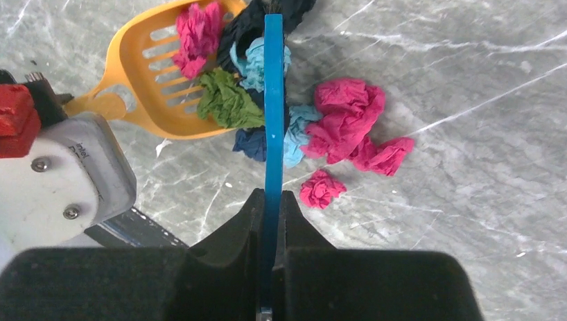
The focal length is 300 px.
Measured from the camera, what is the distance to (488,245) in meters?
0.279

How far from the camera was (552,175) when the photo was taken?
0.233 meters

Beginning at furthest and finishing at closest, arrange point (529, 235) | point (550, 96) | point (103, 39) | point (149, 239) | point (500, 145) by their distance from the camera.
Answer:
point (149, 239) → point (103, 39) → point (529, 235) → point (500, 145) → point (550, 96)

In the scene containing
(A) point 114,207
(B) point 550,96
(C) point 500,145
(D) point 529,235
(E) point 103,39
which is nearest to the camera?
(A) point 114,207

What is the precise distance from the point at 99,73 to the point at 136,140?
3.05 inches

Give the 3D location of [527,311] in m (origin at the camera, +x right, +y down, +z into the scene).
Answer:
(0.249, 0.154, 0.304)

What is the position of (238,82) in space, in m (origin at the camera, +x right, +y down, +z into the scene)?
(-0.035, -0.060, 0.234)

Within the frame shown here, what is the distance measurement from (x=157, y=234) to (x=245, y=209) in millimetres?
348

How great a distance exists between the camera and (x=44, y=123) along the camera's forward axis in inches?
4.09

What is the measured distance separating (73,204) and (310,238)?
0.090 meters

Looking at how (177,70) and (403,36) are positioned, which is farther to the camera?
(177,70)

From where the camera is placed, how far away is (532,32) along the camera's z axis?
19.3 cm

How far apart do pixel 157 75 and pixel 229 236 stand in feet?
0.676

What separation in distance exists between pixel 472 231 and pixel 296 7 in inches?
9.84

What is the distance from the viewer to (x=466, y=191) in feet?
0.851

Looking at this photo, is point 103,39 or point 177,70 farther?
point 103,39

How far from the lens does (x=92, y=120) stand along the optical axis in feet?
0.368

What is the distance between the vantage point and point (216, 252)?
73 mm

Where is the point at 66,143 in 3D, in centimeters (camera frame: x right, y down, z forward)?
(-7.7, -0.6, 10.6)

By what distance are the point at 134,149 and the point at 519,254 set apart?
0.411 metres

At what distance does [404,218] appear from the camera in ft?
0.952

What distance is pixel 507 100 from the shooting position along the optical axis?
0.216 meters
